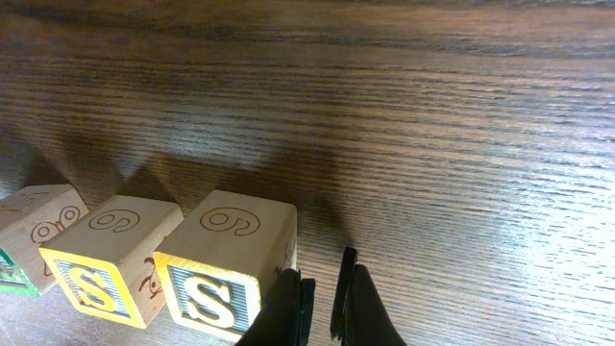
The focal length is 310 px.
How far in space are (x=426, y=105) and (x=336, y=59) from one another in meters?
0.024

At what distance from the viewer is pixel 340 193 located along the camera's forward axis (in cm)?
9.3

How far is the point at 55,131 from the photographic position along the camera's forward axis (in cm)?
11.6

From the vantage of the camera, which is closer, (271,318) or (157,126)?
(271,318)

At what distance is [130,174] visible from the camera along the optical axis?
11.5 centimetres

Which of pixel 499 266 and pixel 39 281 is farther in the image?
pixel 39 281

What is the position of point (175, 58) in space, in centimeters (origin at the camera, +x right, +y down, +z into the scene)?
(-3.6, -3.2, 8.7)

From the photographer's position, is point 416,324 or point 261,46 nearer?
point 261,46

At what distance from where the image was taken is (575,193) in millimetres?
73

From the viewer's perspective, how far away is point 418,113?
0.075m

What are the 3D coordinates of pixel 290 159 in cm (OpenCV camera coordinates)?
(-0.4, -0.4, 9.2)

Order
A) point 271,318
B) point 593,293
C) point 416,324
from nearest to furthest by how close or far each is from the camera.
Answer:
point 271,318, point 593,293, point 416,324

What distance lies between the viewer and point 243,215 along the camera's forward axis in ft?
0.304

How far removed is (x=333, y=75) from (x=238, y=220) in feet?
0.159

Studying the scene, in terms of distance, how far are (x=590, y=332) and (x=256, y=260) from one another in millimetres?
99

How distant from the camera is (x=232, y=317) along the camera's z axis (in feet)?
0.287

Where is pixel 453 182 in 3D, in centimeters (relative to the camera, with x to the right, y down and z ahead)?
(3.9, 0.3, 8.1)

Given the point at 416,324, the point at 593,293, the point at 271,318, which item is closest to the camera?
the point at 271,318

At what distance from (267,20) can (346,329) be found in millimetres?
77

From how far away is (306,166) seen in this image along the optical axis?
0.300 feet

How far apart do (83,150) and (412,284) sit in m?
0.128

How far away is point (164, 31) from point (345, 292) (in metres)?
0.085

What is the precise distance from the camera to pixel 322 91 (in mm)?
80
